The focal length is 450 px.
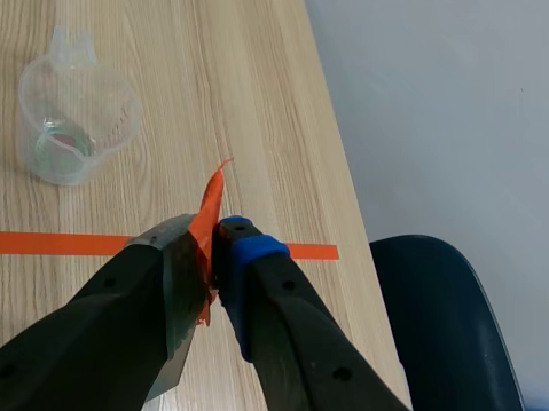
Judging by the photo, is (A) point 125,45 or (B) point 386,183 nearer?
(A) point 125,45

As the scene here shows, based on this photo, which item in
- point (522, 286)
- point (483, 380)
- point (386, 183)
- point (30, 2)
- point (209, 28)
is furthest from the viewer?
point (522, 286)

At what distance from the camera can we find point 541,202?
3.560 ft

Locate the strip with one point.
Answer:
(208, 229)

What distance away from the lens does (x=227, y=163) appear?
53.5 cm

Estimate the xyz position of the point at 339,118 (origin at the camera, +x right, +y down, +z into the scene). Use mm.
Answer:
(158, -211, 1110)

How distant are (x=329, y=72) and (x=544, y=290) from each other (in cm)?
88.5

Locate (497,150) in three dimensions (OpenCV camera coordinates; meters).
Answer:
(0.501, -0.123, 1.028)

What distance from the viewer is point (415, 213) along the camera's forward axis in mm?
1247

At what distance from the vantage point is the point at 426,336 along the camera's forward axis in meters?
0.589

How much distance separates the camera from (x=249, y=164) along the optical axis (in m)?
0.554

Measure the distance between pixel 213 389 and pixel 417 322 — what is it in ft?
1.016

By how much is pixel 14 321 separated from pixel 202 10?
0.463 metres

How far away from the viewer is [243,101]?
1.944ft

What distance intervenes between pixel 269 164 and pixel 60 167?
262mm

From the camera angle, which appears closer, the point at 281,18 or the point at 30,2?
the point at 30,2

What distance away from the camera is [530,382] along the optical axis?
167.3cm

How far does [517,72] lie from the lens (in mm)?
894
